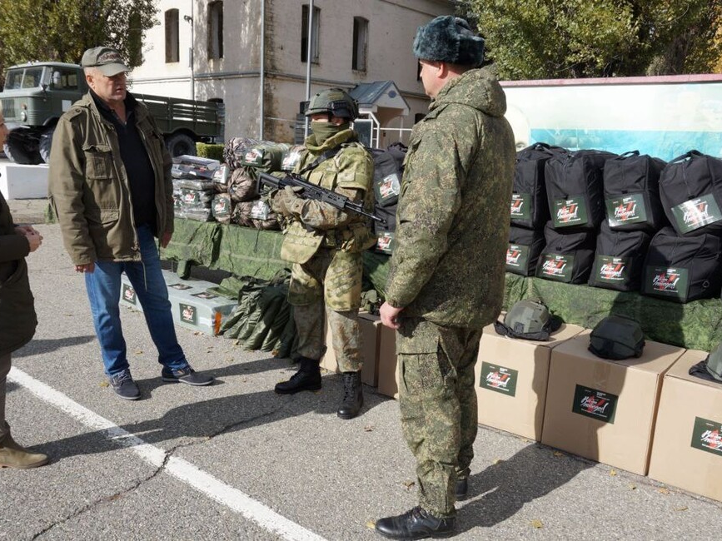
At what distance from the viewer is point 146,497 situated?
9.58ft

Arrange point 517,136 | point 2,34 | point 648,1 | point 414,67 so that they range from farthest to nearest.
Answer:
point 414,67 → point 2,34 → point 648,1 → point 517,136

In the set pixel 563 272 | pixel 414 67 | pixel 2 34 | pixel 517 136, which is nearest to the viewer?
pixel 563 272

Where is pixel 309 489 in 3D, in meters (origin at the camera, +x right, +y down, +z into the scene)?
(-0.26, 1.10, 3.03)

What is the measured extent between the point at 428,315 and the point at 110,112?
2.49 metres

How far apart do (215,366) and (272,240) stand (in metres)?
1.59

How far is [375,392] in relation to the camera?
14.1 feet

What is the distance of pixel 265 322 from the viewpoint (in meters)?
4.99

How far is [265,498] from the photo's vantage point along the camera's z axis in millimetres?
2940

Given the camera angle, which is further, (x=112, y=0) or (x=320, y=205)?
(x=112, y=0)

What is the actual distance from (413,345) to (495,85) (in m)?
1.13

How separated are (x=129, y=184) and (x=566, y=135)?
18.9 feet

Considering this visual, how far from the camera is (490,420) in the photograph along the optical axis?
3.80 m

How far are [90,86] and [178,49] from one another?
86.0 feet

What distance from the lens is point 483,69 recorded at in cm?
252

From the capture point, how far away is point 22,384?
4.16 metres

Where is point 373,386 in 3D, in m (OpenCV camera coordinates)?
(0.09, 0.83, 4.33)

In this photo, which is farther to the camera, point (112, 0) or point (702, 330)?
point (112, 0)

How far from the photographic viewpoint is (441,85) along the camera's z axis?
8.38 ft

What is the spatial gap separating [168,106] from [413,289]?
59.1 feet

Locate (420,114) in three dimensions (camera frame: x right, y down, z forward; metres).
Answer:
(3.10, -8.18, 31.70)

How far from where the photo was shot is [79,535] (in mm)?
2620

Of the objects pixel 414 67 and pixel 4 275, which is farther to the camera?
pixel 414 67
